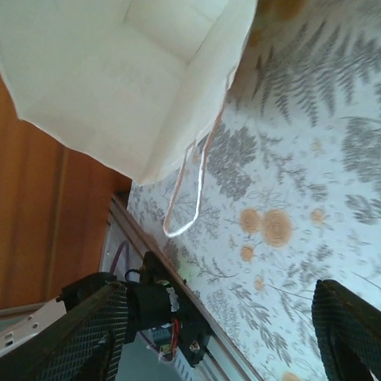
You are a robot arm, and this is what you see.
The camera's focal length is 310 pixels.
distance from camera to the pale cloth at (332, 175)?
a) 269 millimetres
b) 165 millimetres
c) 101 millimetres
a

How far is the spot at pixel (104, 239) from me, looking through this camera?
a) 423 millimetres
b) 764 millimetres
b

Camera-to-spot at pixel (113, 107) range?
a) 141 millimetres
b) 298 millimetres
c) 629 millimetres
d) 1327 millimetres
b

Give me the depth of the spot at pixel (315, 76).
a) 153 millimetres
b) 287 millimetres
b

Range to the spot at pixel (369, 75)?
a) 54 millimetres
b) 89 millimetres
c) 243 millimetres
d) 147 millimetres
c

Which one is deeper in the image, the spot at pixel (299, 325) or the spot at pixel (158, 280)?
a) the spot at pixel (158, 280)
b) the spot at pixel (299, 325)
a

